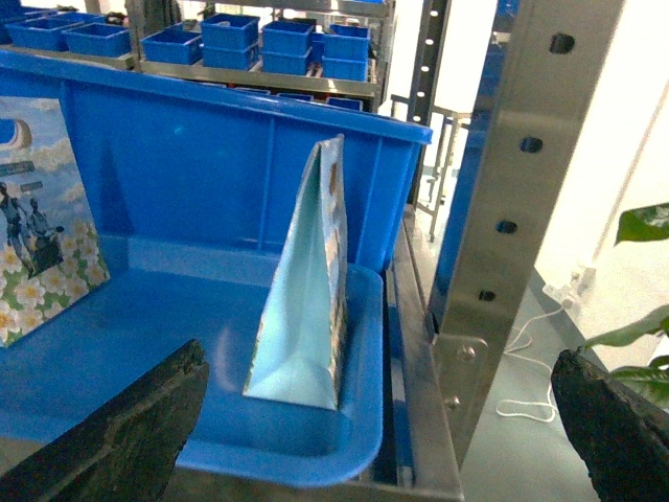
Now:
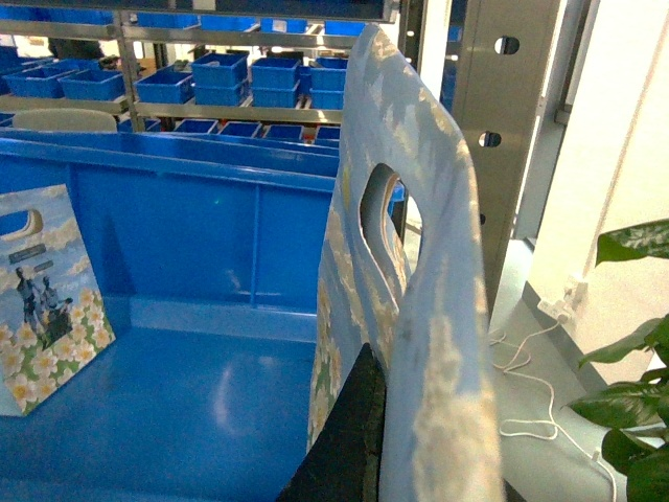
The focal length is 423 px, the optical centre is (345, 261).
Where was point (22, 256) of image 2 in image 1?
[6, 171]
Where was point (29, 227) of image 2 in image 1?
[17, 140]
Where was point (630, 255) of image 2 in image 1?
[653, 235]
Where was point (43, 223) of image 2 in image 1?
[32, 138]
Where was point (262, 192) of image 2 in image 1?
[278, 127]
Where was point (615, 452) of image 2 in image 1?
hidden
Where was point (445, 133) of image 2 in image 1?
moved
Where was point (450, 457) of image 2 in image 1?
out of view
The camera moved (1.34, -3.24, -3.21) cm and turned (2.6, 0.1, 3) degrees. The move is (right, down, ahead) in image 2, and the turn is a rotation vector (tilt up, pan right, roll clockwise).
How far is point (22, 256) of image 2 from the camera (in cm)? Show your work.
In image 1: (6, 171)
Lens distortion: small
Without the rotation = (6, 171) rotated by (-2.6, -0.1, -3) degrees = (4, 208)
Parallax in y = 208 - 256 = -48 px
Pixels from centre = 208 - 261 = -53 px
Depth = (focal length * move down - pixels from centre * move ahead) / parallax = (423 * (-3.24) - (-53) * (-3.21)) / (-48) = (-1370.52 - 170.13) / (-48) = -1540.65 / (-48) = 32.1 cm
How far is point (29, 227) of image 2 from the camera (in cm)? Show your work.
In image 1: (17, 140)
Lens distortion: small
Without the rotation = (17, 140) rotated by (-2.6, -0.1, -3) degrees = (14, 177)
Parallax in y = 177 - 227 = -50 px
Pixels from centre = 177 - 261 = -84 px
Depth = (focal length * move down - pixels from centre * move ahead) / parallax = (423 * (-3.24) - (-84) * (-3.21)) / (-50) = (-1370.52 - 269.64) / (-50) = -1640.16 / (-50) = 32.8 cm
